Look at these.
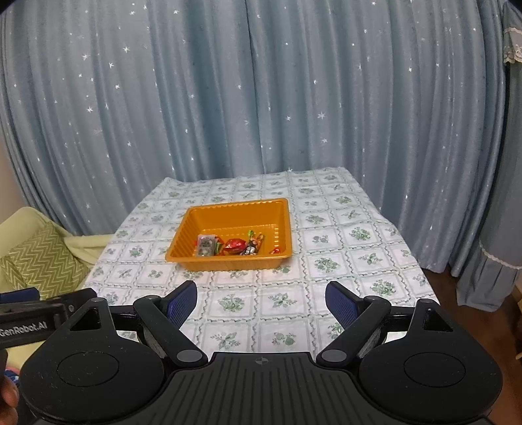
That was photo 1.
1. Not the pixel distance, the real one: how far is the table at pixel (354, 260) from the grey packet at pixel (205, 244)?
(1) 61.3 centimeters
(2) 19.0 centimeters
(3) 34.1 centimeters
(3)
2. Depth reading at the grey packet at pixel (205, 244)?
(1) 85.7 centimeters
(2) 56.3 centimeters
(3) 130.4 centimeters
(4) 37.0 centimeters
(2)
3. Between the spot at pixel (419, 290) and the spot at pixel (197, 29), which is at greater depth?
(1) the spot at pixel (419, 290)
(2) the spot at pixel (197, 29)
(2)
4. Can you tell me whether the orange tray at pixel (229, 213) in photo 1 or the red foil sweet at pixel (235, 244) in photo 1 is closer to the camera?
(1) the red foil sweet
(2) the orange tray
(1)
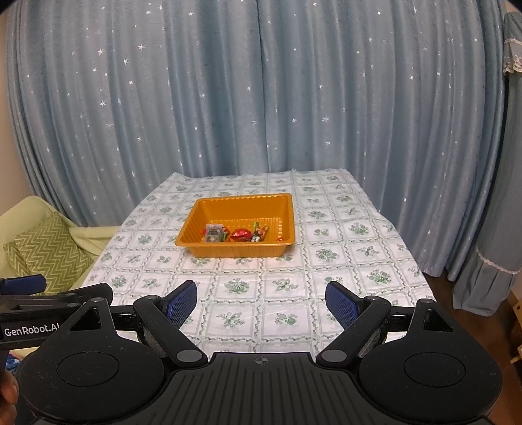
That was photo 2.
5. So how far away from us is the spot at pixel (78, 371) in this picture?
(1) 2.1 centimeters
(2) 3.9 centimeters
(2)
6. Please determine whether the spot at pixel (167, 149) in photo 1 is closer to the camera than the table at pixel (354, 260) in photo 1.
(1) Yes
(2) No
(2)
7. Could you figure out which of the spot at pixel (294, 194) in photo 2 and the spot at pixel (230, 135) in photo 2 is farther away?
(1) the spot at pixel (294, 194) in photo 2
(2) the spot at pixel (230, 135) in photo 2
(2)
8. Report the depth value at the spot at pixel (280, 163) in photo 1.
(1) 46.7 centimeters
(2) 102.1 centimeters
(2)
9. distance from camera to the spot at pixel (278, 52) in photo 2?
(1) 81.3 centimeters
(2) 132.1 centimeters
(1)
